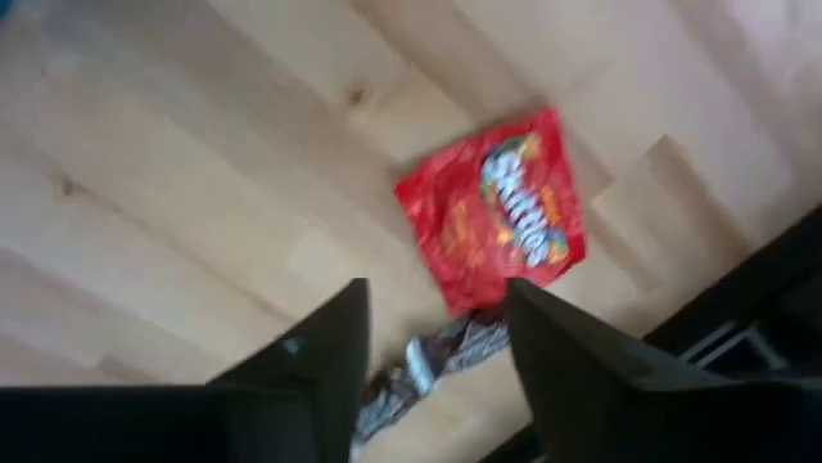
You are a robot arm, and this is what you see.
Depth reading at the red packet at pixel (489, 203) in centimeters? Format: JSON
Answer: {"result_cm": 18.5}
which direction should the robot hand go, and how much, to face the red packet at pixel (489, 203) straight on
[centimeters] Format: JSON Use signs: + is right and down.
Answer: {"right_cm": 2.5, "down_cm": -0.1}
